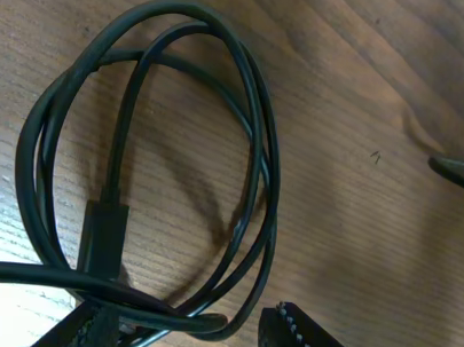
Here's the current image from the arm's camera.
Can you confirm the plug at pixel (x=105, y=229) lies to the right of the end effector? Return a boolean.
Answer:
False
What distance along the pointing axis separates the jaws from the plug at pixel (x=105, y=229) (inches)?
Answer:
~2.2 inches
